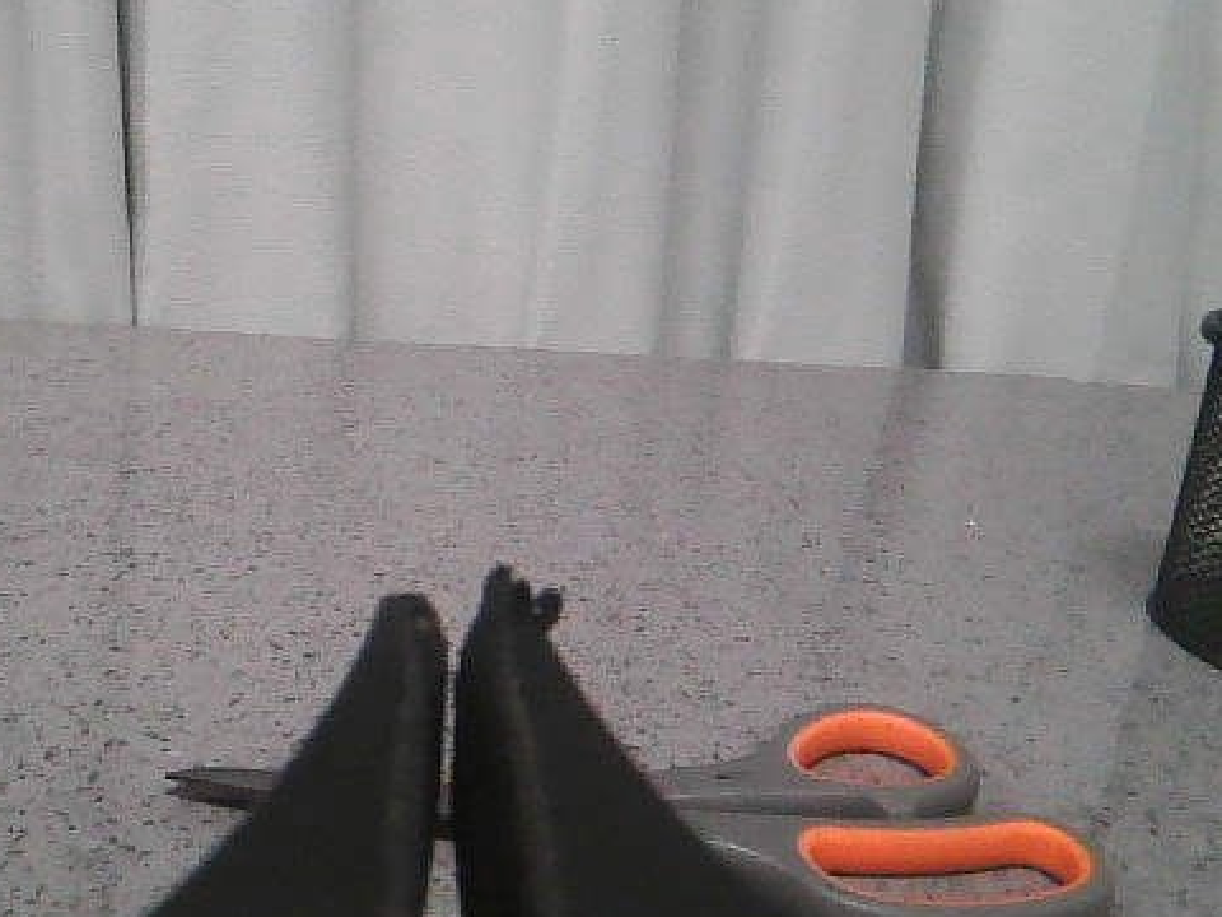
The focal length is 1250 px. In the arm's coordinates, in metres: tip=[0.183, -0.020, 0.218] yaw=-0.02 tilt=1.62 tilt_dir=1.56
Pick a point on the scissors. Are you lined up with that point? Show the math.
Scissors: pixel (892, 839)
Spot straight below the gripper: below the picture
Error right in the picture ≈ 0.106 m
Error up in the picture ≈ 0.126 m
Picture right, in the arm's axes = (cos(yaw), sin(yaw)) = (cos(-0.02), sin(-0.02)) = (1.000, -0.020)
Picture up, in the arm's axes = (-sin(yaw), cos(yaw)) = (0.020, 1.000)
Move = error right × picture right + error up × picture up = 0.106 × (1.000, -0.020) + 0.126 × (0.020, 1.000) = (0.109, 0.124) m
Target = tip + move = (0.183, -0.020) + (0.109, 0.124) = (0.292, 0.104) m
Distance to move = √(0.109² + 0.124²) = 0.165 m
Lined up (within 0.02 m)? 0.165 ≥ 0.02, so no
